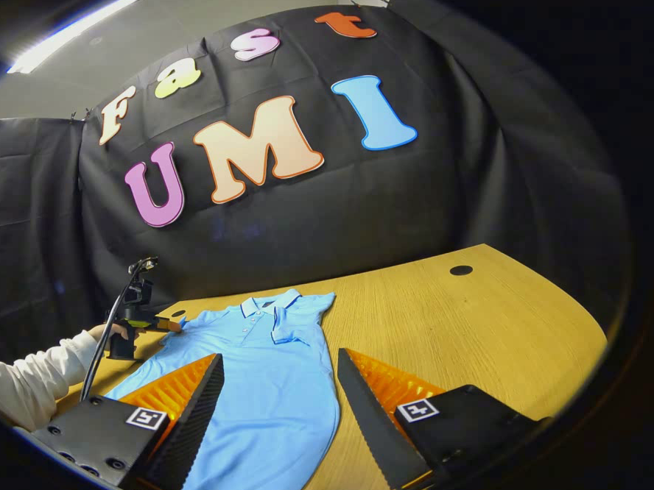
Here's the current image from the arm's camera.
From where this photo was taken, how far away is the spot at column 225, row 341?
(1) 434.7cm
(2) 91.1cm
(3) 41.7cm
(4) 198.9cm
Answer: 3
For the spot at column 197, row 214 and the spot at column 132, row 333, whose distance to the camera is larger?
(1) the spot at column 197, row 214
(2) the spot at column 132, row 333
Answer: 1
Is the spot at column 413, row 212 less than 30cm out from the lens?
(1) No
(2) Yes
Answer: 1
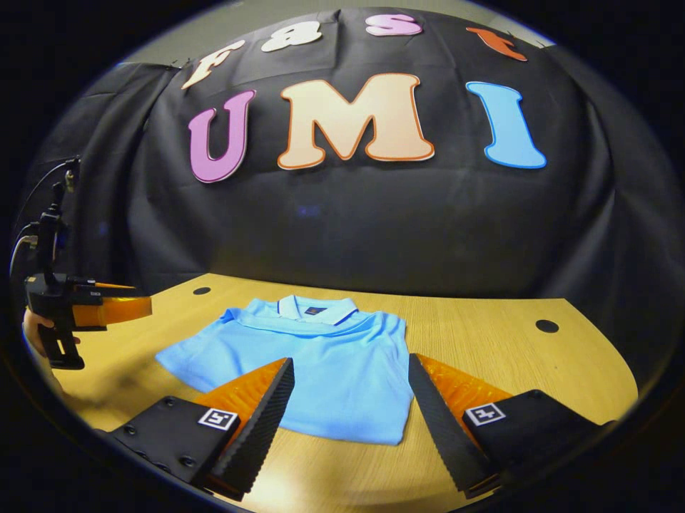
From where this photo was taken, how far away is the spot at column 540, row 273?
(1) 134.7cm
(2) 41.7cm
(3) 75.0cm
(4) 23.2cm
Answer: 2
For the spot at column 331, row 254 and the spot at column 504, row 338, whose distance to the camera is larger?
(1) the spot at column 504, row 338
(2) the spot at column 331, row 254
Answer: 2
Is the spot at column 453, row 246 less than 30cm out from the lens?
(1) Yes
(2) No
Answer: 2
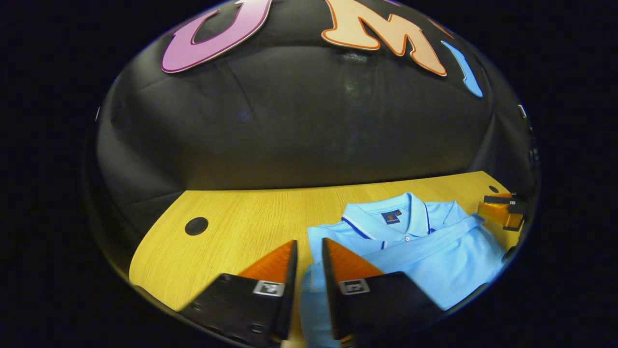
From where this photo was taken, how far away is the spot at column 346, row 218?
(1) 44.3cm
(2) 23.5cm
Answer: 2
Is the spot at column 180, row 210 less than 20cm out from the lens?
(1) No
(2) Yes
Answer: 1
